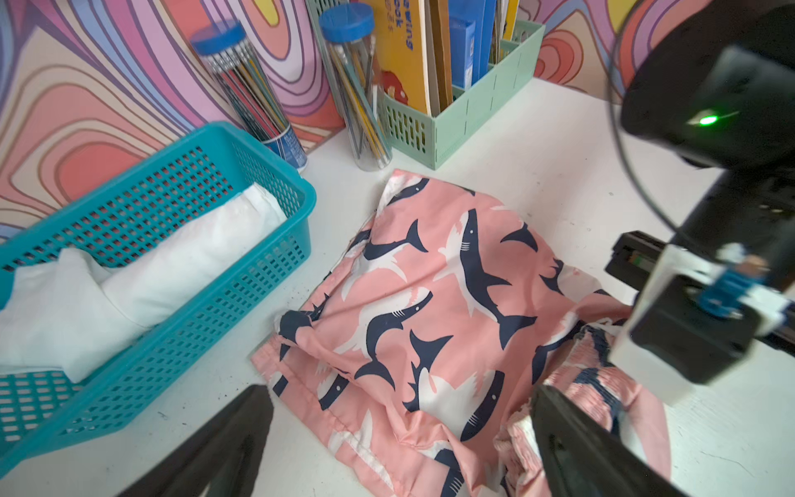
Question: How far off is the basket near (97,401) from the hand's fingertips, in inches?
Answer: approximately 12.4 inches

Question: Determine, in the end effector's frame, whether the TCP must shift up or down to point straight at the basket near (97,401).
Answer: down

